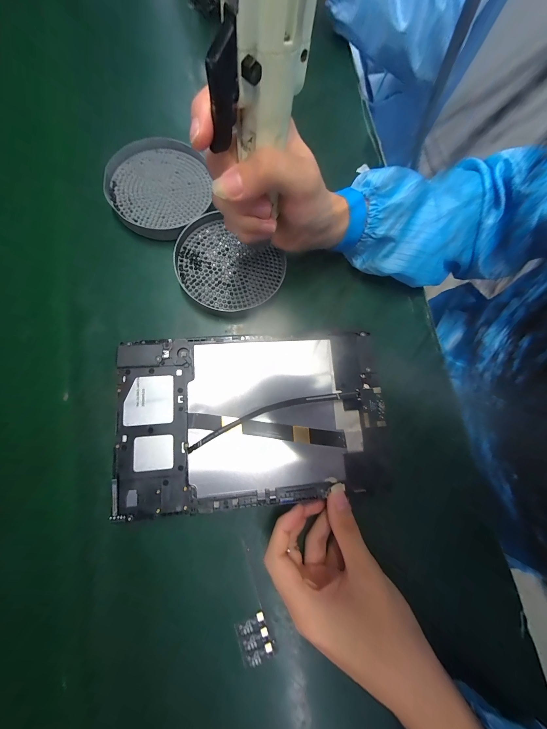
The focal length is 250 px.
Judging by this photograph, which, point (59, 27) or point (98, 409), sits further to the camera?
point (59, 27)

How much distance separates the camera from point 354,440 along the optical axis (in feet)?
0.77

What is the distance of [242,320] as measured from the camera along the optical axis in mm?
269

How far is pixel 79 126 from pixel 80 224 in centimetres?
37.2

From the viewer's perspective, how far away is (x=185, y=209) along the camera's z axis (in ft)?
0.91

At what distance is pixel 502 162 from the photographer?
0.24 metres

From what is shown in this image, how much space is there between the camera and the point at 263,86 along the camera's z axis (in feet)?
0.42

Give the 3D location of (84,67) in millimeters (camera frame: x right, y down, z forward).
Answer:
(-318, -500, 417)

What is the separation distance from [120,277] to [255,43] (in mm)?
227

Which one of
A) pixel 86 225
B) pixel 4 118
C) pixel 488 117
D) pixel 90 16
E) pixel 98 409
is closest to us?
pixel 98 409

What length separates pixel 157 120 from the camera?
0.47m

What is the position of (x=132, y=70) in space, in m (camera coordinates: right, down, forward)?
(-0.241, -0.500, 0.422)

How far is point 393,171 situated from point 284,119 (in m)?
0.15

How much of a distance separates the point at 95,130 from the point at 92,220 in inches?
14.72

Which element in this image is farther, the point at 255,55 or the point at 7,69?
the point at 7,69

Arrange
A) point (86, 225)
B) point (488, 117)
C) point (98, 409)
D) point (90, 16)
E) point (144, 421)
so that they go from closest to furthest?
point (144, 421), point (98, 409), point (86, 225), point (90, 16), point (488, 117)

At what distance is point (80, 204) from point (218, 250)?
0.551 ft

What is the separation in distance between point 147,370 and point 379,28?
51.6 centimetres

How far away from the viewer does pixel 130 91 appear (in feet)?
1.45

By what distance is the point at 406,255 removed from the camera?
25.4cm

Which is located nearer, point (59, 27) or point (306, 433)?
point (306, 433)

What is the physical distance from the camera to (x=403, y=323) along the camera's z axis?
29.2 cm

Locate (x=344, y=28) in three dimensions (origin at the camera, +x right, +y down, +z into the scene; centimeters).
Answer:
(9.4, -44.9, 33.2)
